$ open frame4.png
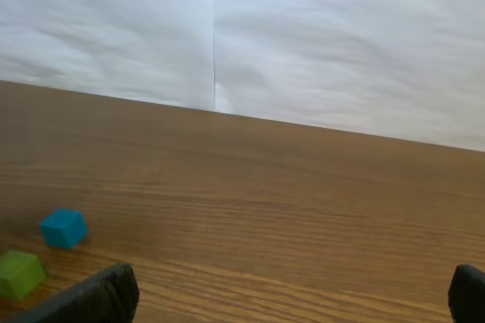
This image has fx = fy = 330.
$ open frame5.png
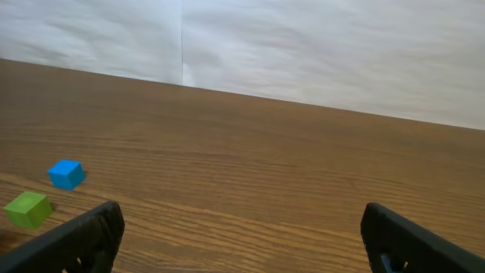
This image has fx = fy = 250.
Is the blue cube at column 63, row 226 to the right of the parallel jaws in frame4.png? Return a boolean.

False

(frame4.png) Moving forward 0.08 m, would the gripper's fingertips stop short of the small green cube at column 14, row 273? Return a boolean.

True

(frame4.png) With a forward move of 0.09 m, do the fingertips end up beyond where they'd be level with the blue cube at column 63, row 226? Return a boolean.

False

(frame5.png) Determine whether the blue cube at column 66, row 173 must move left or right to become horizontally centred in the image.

Right

